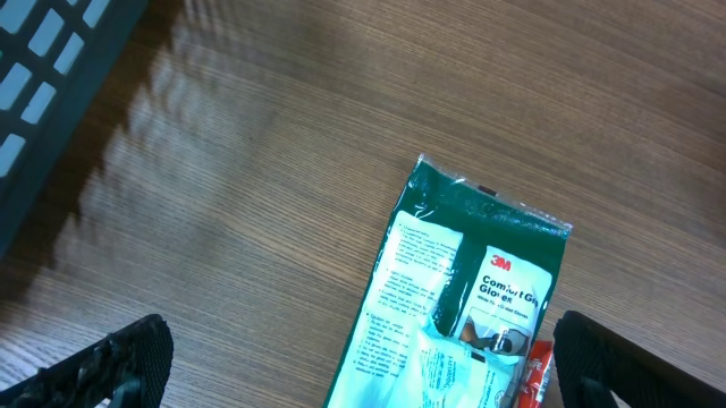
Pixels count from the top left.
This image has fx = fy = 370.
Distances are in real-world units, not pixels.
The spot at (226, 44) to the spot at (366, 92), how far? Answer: Roughly 121 mm
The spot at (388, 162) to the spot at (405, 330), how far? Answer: Roughly 127 mm
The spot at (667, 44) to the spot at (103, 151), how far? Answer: Roughly 492 mm
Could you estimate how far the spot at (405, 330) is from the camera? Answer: Roughly 254 mm
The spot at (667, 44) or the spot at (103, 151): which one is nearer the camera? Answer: The spot at (103, 151)
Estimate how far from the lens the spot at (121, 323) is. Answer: Roughly 256 mm
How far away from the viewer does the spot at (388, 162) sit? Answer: Roughly 293 mm
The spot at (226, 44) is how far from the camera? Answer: Roughly 299 mm
